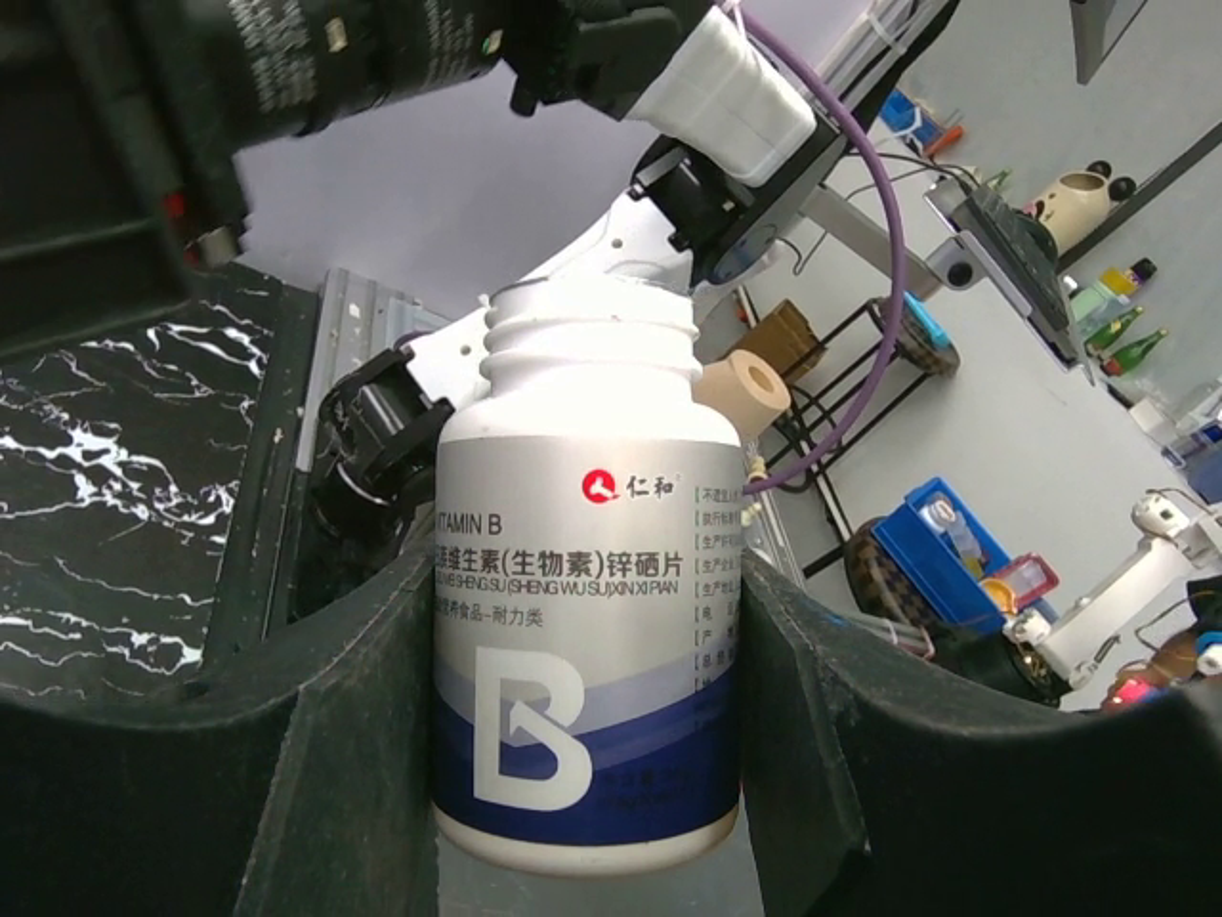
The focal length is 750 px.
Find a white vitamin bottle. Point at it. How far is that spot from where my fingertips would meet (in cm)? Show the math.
Where the fingertips would meet: at (587, 556), depth ≈ 14.9 cm
White vitamin bottle: at (592, 486), depth ≈ 10.3 cm
Forward = object depth - fingertip depth = 10.3 - 14.9 = -4.6 cm
Right of the fingertips ≈ 0.1 cm
Down from the fingertips ≈ -1.5 cm
Straight-line distance = sqrt(forward^2 + right^2 + down^2) = sqrt((-4.6)^2 + 0.1^2 + (-1.5)^2) = 4.8 cm
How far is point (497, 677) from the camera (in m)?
0.104
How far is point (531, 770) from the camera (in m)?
0.101
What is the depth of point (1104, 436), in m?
2.051
